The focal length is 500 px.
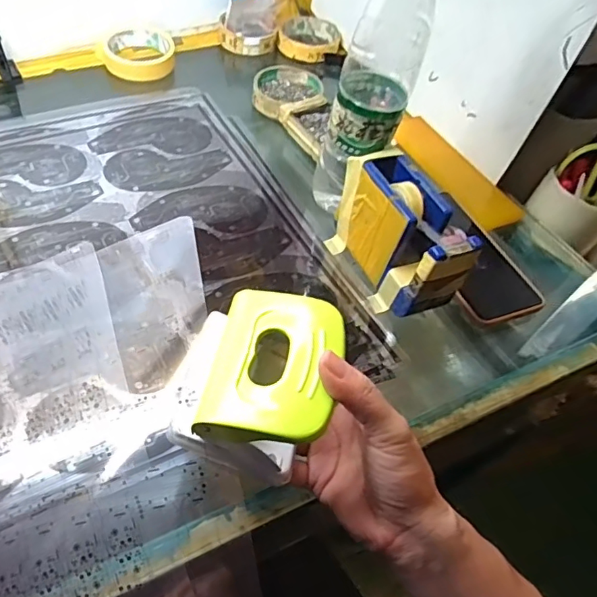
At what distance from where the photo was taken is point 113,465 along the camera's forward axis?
260 millimetres

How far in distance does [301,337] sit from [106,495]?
5.52 inches

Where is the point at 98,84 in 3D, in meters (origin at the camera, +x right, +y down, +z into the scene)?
(-0.271, -0.278, 0.682)

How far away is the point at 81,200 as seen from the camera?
494 millimetres

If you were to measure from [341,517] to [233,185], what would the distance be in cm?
36.7

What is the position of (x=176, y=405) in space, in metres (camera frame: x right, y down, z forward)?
(-0.073, 0.064, 0.281)

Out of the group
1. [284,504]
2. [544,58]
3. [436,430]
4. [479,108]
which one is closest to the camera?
[284,504]

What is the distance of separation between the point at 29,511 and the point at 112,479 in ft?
0.169

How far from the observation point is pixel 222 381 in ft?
0.891

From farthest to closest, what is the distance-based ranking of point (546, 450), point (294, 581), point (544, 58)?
point (546, 450), point (544, 58), point (294, 581)

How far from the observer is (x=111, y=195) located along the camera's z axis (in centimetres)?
50.6

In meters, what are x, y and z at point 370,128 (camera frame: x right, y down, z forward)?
(0.056, -0.141, 0.474)

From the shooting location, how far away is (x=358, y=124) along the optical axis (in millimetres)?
472

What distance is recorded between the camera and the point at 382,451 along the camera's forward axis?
271 millimetres

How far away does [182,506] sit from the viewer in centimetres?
25.4

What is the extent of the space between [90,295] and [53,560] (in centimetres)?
19.9

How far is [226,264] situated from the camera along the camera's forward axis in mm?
470

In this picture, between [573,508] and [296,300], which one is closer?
[296,300]

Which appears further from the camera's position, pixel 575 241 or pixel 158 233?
pixel 575 241

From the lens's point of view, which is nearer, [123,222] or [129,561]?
[129,561]

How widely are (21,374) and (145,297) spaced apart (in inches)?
5.03

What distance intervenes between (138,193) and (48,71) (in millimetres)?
272

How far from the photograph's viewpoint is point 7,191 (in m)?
0.484
